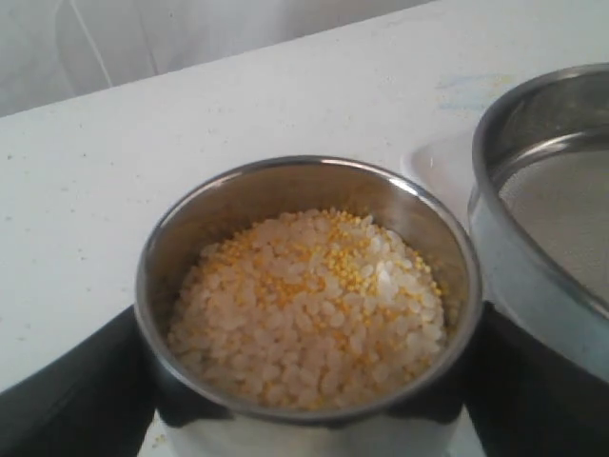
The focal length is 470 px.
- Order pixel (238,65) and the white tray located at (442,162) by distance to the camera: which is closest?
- the white tray located at (442,162)
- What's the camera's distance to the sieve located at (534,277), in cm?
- 15.2 cm
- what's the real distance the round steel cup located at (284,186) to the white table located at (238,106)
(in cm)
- 30.3 cm
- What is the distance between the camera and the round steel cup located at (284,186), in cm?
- 12.1 cm
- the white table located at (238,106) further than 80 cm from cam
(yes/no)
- no
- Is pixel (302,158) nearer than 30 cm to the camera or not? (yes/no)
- yes
